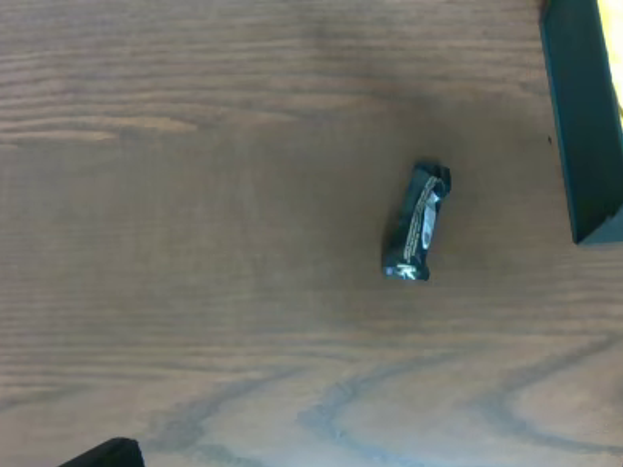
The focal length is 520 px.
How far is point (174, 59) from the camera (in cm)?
39.1
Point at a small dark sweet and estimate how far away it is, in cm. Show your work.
Pixel: (407, 251)
Edges: (403, 279), (430, 164)
Size in pixels = sqrt((430 - 403)**2 + (279 - 164)**2) = 118 px
Actual size ~ 8.0 cm
Depth = focal length * actual size / size in pixels = 520 * 8.0 / 118 = 35.3 cm
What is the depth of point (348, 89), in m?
0.383
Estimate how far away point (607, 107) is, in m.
0.293
